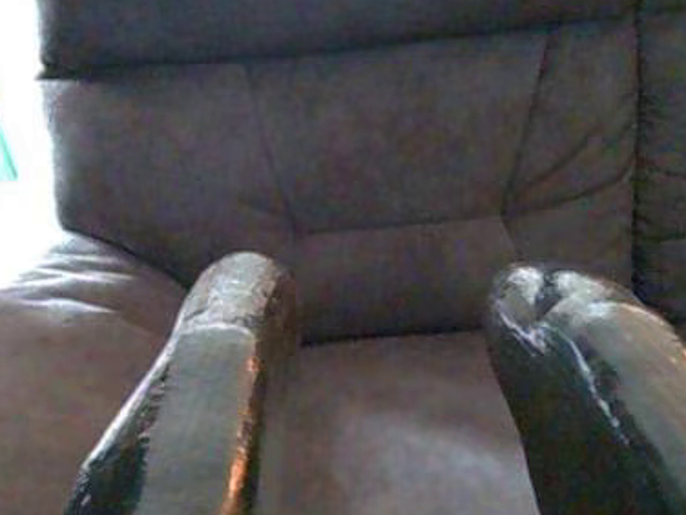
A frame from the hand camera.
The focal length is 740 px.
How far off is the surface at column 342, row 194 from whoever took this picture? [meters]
0.788
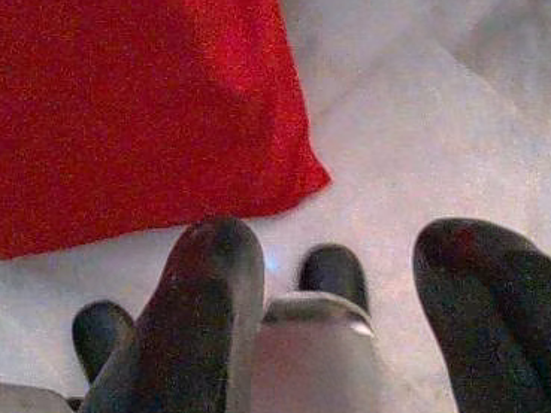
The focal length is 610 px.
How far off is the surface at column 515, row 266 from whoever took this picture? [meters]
0.074
